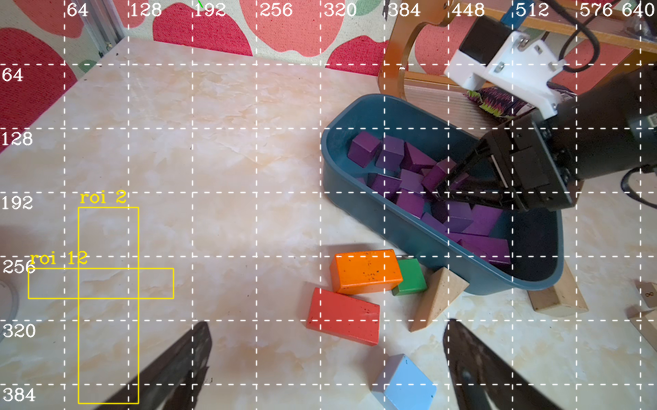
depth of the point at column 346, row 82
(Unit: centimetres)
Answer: roughly 43.6 centimetres
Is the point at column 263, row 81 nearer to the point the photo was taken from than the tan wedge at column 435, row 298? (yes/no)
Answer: no
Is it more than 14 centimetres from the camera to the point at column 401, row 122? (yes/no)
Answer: yes
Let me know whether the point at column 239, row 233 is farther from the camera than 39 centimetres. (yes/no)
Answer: no
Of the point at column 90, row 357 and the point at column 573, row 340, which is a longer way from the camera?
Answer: the point at column 573, row 340
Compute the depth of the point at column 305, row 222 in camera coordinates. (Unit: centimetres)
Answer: roughly 25.4 centimetres
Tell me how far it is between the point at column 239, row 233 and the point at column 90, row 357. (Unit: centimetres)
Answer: roughly 13.1 centimetres
